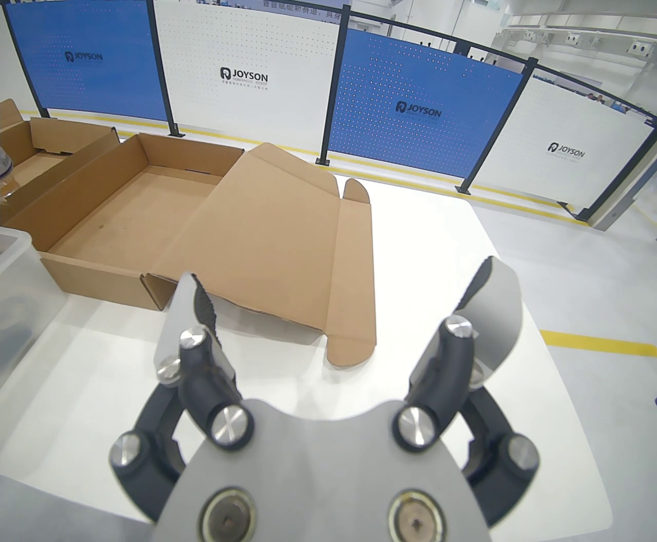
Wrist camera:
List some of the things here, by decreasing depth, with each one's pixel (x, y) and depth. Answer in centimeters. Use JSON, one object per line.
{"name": "white barrier panel", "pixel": [556, 143], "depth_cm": 208.7}
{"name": "blue barrier panel", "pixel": [398, 102], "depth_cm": 204.0}
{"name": "white barrier panel", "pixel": [250, 74], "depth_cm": 199.5}
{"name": "open brown cardboard box", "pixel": [265, 229], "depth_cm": 35.5}

